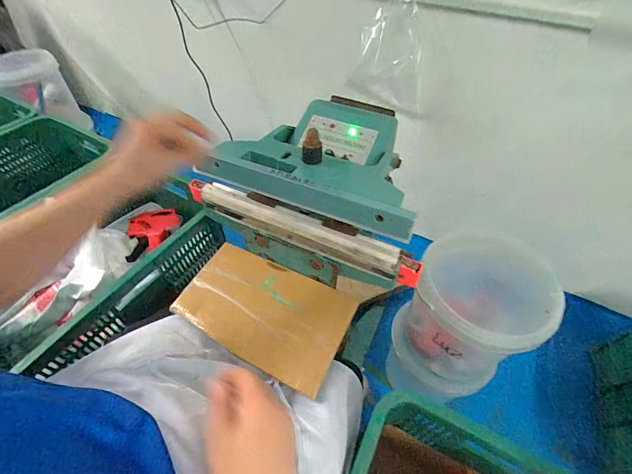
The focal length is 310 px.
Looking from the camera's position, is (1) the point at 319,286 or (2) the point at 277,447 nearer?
(2) the point at 277,447

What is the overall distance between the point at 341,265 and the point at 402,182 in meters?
0.761

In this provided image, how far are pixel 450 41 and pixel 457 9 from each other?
9.2 centimetres

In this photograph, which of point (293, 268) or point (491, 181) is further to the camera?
point (491, 181)

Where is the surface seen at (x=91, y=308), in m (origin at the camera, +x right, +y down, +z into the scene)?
(-0.419, 0.134, 0.586)

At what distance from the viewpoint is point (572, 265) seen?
42.66 inches

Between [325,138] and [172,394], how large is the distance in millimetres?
453

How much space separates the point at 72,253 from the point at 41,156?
1.655ft

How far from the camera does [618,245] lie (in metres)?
1.005

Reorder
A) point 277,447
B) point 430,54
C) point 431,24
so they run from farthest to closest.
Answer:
point 430,54, point 431,24, point 277,447

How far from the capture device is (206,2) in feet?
3.491

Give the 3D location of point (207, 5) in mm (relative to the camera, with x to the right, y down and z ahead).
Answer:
(-374, -796, 1082)

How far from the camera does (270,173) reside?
46.4cm

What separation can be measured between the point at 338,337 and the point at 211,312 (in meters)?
0.219

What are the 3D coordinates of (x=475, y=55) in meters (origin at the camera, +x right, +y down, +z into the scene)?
(0.421, -0.480, 0.830)

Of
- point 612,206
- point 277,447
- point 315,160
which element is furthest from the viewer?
point 612,206

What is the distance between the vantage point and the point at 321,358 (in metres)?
0.479

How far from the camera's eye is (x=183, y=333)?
501mm

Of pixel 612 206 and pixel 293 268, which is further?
pixel 612 206

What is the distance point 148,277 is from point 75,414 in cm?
40.8

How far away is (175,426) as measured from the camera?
305 mm

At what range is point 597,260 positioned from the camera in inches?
41.54

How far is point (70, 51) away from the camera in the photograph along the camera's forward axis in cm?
173.8
